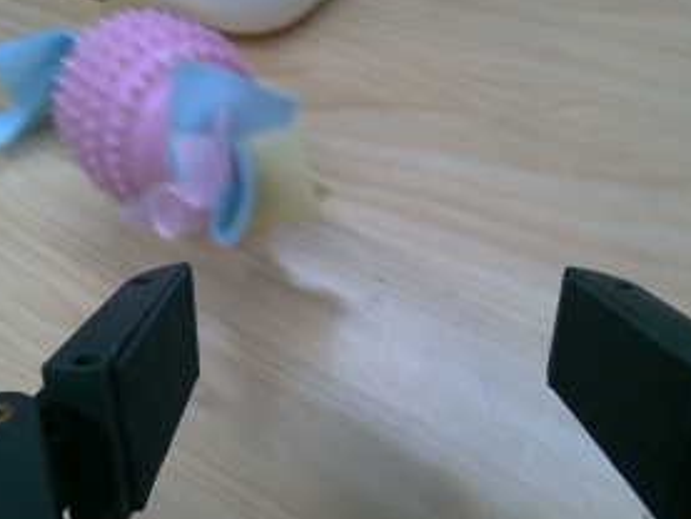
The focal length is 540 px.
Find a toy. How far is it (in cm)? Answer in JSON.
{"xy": [173, 126], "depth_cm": 11.7}
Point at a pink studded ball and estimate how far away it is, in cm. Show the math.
Position in the image: (113, 86)
Edges: (81, 164), (193, 21)
Apparent size = √((193 − 81)² + (164 − 21)²) = 182 px
Actual size ≈ 5.0 cm
Distance = focal length × actual size ÷ apparent size = 540 × 5.0 ÷ 182 = 14.8 cm
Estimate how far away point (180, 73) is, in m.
0.114
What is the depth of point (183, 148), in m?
0.107
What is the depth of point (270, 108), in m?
0.114
